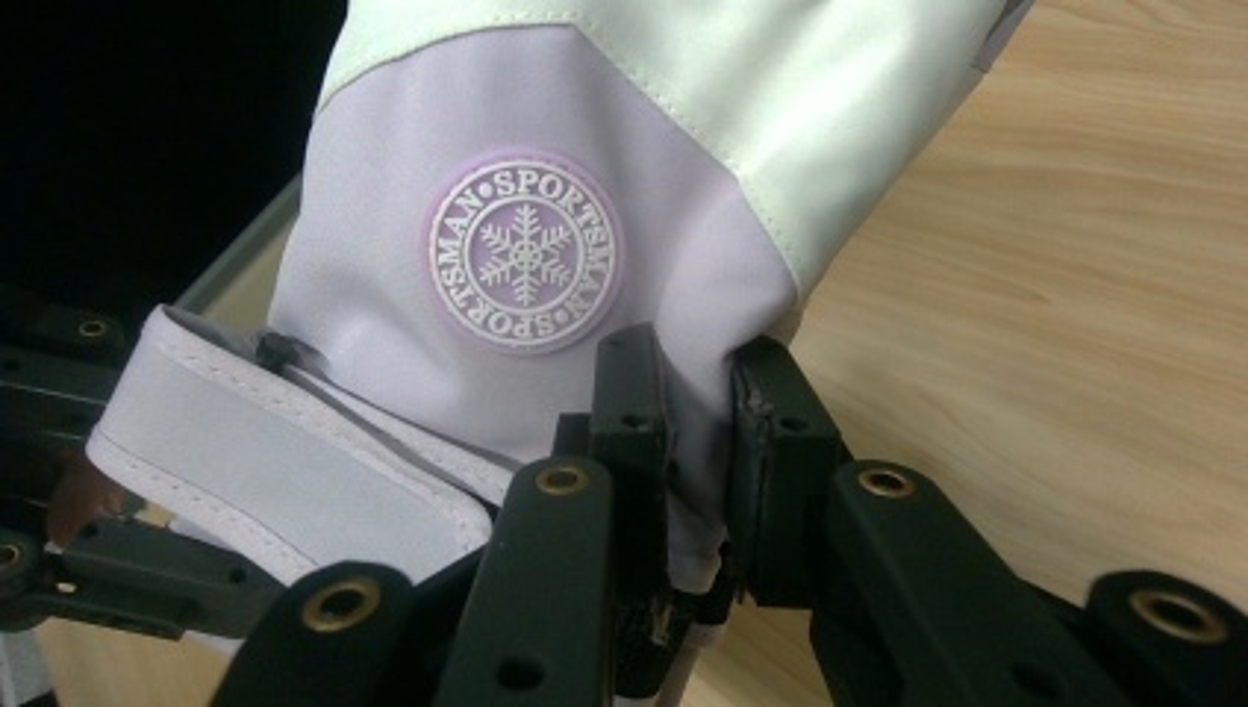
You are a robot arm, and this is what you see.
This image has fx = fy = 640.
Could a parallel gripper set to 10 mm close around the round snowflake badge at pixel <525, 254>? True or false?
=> False.
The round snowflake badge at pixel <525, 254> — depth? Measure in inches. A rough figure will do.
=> 4 in.
